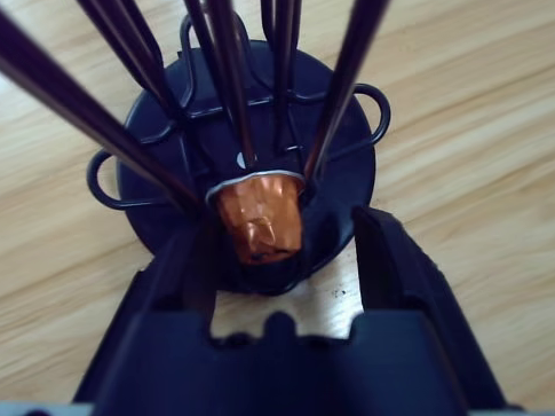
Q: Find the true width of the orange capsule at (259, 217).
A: 3 centimeters
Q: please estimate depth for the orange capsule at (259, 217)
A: 11 centimeters
